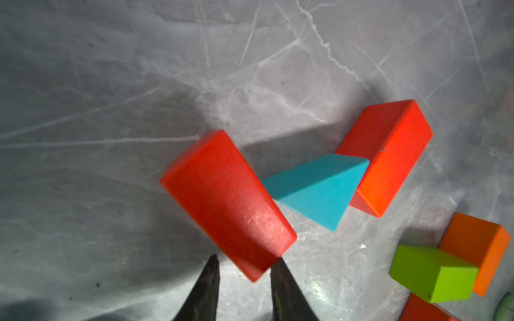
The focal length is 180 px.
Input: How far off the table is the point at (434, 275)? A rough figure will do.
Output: Measured up from the table, the point at (434, 275) is at 27mm.
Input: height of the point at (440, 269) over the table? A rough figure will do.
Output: Measured up from the table, the point at (440, 269) is at 29mm.
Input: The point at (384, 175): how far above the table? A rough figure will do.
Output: The point at (384, 175) is 29mm above the table.
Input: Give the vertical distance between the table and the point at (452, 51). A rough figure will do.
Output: Relative to the table, the height of the point at (452, 51) is 0mm.
